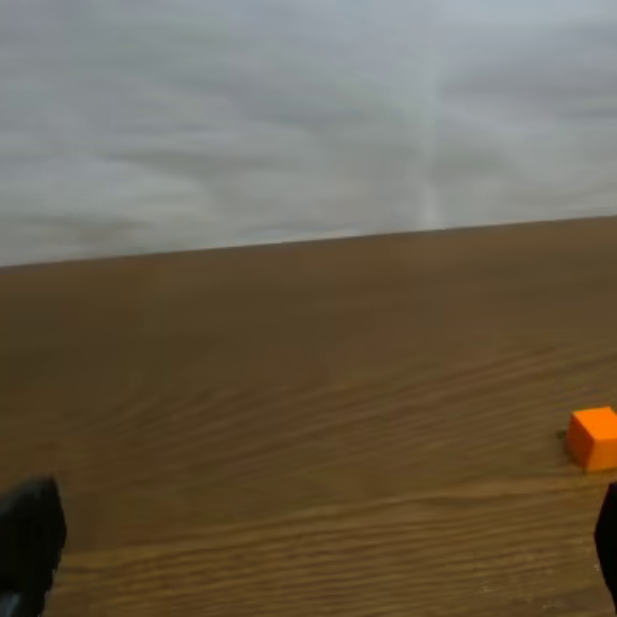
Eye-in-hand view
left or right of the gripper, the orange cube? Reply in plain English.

Right, that's it.

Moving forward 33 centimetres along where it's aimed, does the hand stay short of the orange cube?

No

